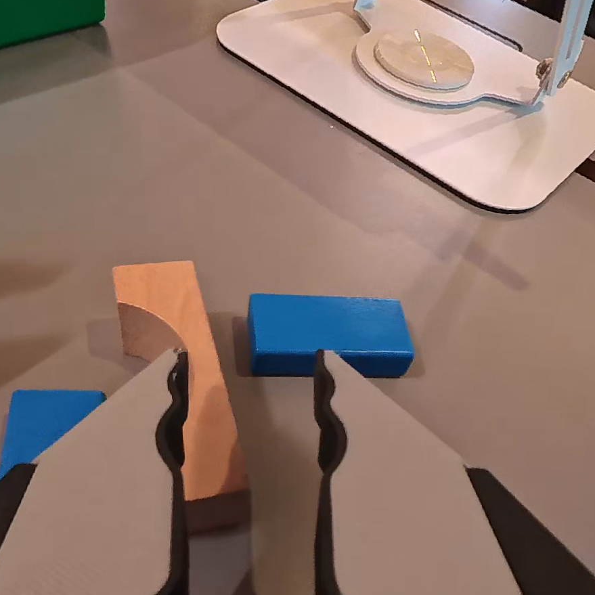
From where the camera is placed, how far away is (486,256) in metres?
0.282

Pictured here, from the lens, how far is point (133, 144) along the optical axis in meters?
0.289

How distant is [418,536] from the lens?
3.00 inches

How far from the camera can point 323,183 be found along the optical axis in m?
0.296

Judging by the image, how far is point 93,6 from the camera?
1.148 ft

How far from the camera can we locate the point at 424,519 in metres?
0.080
